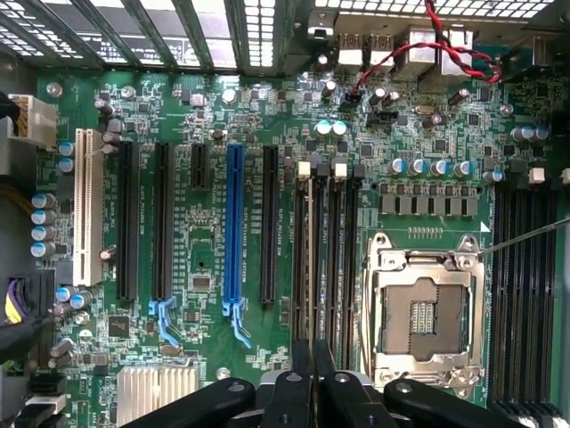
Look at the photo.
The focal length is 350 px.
What is the depth value of the chip socket at x=419, y=316 (cm)? No need to be exact. Write numbers in words.
Twenty-one centimetres
If I'm looking through this camera, how far away is the ram at x=309, y=267 (cm)? No need to be exact. Write numbers in words.
Twenty centimetres
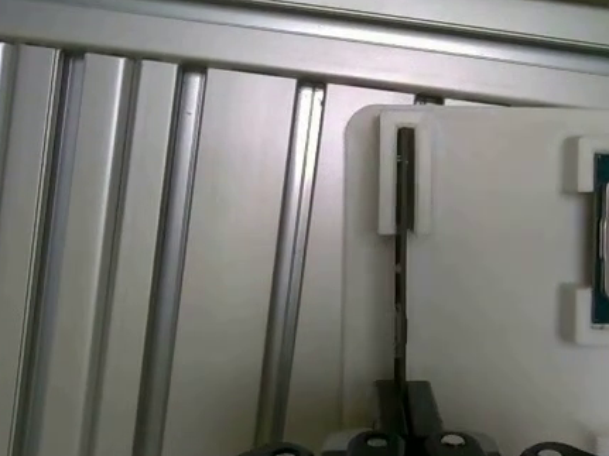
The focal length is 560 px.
What is the depth value of the white holder at x=520, y=324 (cm)? No need to be exact. Write numbers in words.
Seventeen centimetres
If I'm looking through this camera, how far away is the ram at x=399, y=297 (cm)? No need to be exact. Write numbers in words.
Seventeen centimetres
